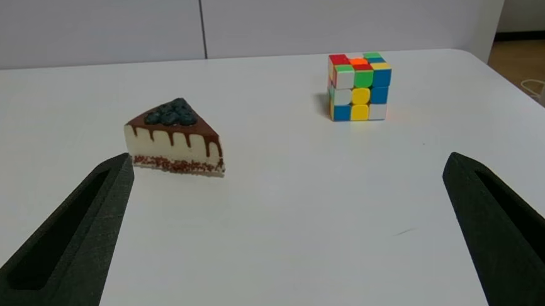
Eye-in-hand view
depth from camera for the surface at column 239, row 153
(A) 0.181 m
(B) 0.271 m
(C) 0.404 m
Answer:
C
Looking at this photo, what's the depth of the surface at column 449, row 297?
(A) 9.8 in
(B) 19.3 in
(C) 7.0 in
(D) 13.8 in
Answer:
A
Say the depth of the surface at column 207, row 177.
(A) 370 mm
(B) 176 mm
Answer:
A
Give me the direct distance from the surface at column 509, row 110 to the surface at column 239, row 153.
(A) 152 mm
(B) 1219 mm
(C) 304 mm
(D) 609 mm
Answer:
C
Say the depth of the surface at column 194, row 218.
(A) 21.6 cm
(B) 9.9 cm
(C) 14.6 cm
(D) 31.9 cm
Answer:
D
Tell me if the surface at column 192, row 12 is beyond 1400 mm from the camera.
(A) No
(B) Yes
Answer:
A
